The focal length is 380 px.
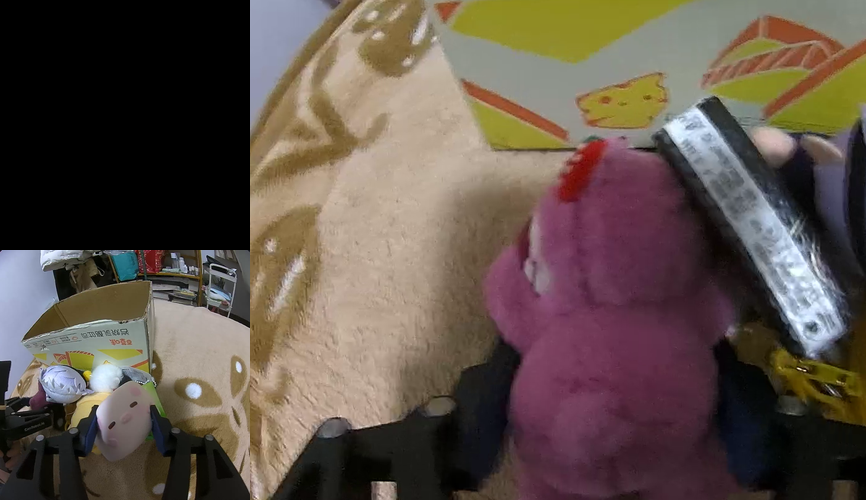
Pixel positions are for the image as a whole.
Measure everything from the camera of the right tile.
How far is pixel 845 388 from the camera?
9.1 cm

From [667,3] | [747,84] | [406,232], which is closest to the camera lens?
[667,3]

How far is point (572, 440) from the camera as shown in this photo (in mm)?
75

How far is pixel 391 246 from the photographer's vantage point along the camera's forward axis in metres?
0.145

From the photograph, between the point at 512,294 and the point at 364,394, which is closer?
the point at 512,294

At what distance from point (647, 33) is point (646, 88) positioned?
0.023 metres

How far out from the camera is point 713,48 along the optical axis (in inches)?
3.50

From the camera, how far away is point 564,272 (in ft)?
0.298

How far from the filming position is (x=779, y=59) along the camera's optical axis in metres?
0.087

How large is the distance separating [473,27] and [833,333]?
118 millimetres

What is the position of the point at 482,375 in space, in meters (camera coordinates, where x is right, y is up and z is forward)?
(-0.020, -0.032, 0.093)

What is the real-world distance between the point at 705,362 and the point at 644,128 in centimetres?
8.5

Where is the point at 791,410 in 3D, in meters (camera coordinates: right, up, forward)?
(0.050, -0.037, 0.068)

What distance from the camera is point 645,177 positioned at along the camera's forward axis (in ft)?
0.285

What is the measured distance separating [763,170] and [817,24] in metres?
0.048

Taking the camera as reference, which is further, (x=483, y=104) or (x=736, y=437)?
(x=483, y=104)

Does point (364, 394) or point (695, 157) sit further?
point (364, 394)

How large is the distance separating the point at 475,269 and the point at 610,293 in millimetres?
65

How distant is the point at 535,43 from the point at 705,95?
0.057 metres

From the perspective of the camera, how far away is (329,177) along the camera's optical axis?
17.1cm

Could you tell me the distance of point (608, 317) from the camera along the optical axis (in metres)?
0.086

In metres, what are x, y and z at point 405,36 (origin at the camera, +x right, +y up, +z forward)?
(-0.104, 0.134, 0.204)

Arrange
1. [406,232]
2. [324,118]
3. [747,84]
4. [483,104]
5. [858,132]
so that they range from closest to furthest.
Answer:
[858,132] → [747,84] → [483,104] → [406,232] → [324,118]
